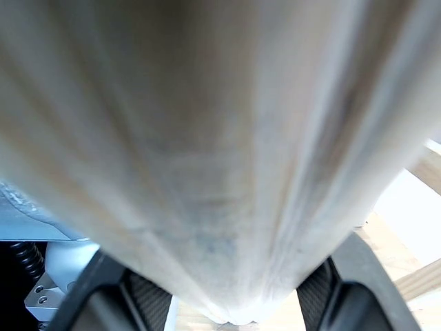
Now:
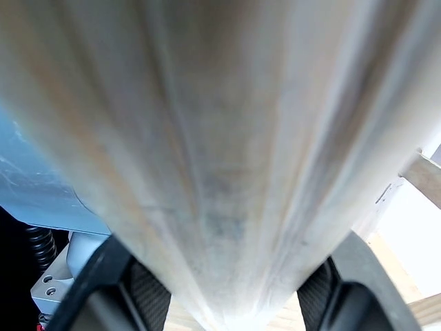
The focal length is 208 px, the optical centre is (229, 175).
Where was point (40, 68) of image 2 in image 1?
out of view
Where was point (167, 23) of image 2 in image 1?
out of view
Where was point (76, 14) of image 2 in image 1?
out of view
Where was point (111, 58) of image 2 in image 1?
out of view
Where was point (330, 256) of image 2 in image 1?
on the gripper
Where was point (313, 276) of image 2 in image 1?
on the gripper
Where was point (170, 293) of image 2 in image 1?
on the gripper
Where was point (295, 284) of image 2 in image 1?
on the gripper
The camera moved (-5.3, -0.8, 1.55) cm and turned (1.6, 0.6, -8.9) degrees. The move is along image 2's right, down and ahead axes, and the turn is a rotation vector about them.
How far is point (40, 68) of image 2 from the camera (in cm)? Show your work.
Same point in image 1: out of view, so can't triangulate
Depth by eye ≈ 3.8 cm
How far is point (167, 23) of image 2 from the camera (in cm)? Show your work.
Same point in image 1: out of view, so can't triangulate
Depth by eye ≈ 3.7 cm
